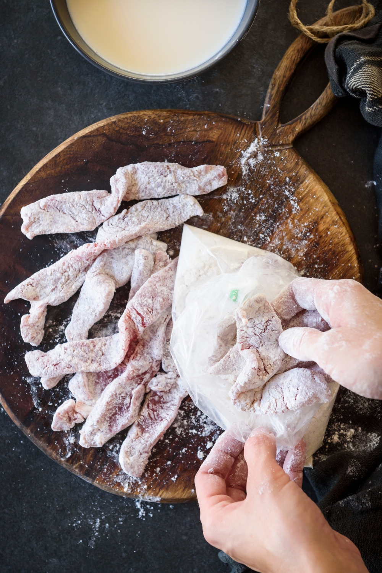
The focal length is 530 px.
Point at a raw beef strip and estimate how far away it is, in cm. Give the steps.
Pixel: (113, 343)
Edges: (32, 375), (174, 282)
Span in pixels = sqrt((174 - 32)**2 + (375 - 282)**2) = 170 px
Actual span ~ 14.9 cm
Depth = focal length * actual span / span in pixels = 530 * 14.9 / 170 = 46.5 cm
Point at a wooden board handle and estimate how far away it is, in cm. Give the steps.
Pixel: (284, 82)
Edges: (271, 143), (338, 10)
Span in pixels = sqrt((338 - 271)**2 + (143 - 10)**2) = 149 px
Actual span ~ 13.6 cm
Depth = focal length * actual span / span in pixels = 530 * 13.6 / 149 = 48.4 cm
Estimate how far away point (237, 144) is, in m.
0.480
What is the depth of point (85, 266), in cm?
47.3
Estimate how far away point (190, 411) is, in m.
0.478
